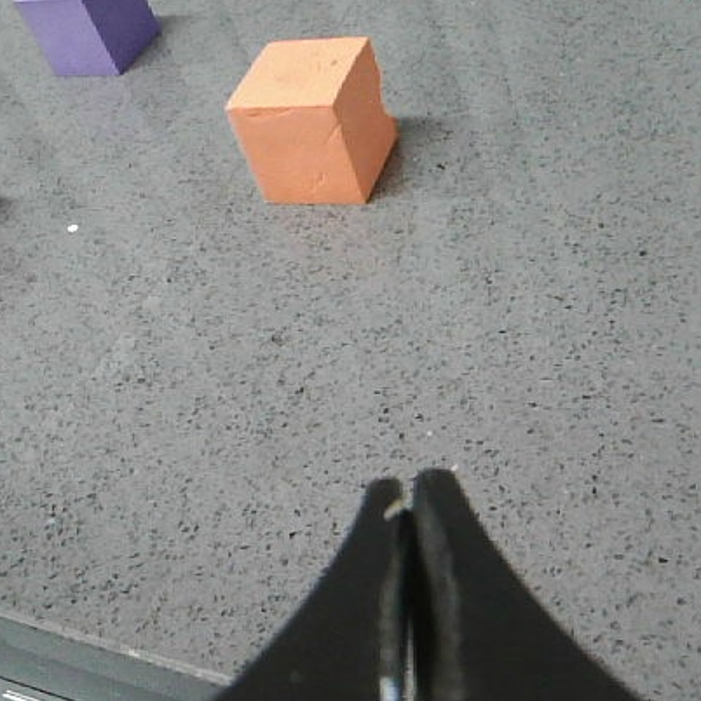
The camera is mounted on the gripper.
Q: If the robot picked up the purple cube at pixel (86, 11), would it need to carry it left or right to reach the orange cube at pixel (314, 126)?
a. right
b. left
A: a
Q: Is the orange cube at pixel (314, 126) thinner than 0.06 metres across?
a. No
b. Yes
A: a
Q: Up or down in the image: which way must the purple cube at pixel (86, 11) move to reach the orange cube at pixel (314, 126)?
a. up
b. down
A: b
